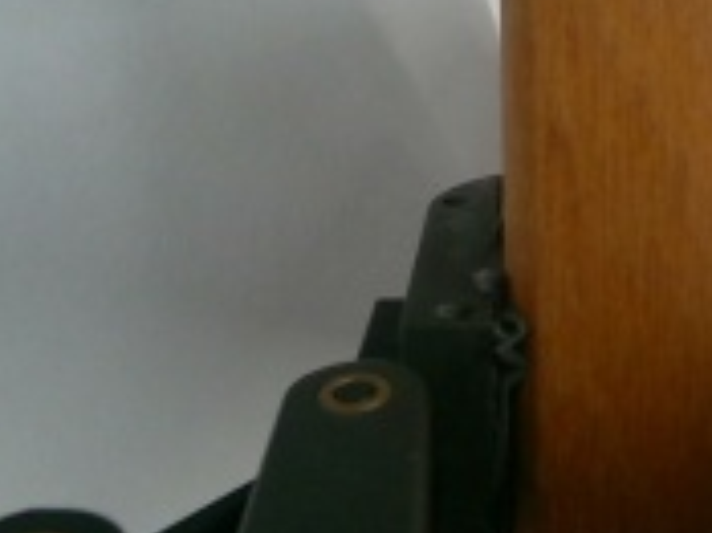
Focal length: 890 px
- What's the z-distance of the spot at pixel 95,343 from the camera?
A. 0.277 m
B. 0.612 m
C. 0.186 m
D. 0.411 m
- C
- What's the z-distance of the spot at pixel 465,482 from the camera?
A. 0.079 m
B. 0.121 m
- A
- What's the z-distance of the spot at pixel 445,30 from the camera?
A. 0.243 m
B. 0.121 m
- A
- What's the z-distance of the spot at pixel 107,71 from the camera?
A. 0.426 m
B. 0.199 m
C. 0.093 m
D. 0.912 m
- B
